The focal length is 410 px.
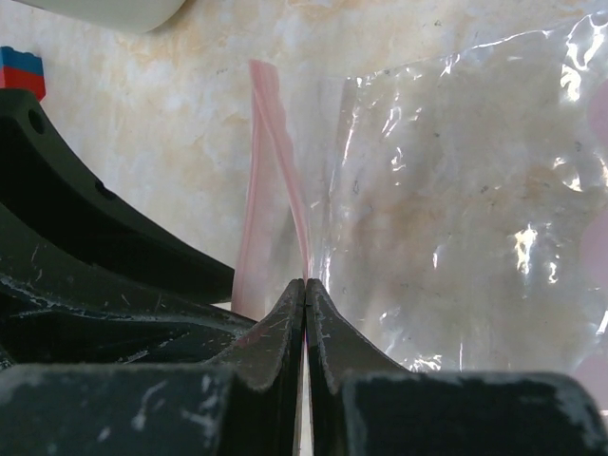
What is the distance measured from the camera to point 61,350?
140mm

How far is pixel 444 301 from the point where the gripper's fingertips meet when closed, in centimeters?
5.3

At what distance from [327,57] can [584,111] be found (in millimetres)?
109

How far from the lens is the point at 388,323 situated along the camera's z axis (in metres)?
0.17

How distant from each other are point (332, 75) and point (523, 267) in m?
0.12

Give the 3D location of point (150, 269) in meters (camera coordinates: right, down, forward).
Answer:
(-0.060, 0.016, 0.162)

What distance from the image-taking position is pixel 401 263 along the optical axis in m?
0.17

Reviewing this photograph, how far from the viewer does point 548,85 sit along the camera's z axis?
0.13 metres

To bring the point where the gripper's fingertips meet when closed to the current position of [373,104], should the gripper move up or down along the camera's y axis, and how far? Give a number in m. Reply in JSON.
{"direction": "up", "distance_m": 0.074}

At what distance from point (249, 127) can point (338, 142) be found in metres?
0.06

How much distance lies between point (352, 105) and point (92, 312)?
0.13m

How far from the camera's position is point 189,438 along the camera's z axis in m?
0.03

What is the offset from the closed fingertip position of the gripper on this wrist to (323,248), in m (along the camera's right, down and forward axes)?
(0.008, -0.012, 0.042)

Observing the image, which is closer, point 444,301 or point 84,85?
point 444,301

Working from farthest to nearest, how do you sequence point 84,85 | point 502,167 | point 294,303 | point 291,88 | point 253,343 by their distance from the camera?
point 84,85 > point 291,88 > point 502,167 > point 294,303 > point 253,343

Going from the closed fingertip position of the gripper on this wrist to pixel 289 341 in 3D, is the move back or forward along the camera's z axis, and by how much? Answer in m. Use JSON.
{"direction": "back", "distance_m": 0.059}

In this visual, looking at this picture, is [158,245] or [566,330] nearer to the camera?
[566,330]

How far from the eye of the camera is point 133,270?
6.29 inches

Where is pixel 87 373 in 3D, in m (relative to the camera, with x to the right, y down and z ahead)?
(-0.017, 0.012, 0.033)

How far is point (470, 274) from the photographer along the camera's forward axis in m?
0.15

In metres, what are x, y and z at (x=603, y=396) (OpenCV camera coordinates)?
(0.094, 0.053, 0.123)

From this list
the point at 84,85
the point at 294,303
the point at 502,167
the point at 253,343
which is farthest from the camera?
the point at 84,85

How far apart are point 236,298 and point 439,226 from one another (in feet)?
0.30

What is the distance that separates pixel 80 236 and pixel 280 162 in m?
0.10

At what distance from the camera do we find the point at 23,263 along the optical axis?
10.6cm

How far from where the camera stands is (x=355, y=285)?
18.0 centimetres

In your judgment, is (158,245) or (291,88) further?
(291,88)
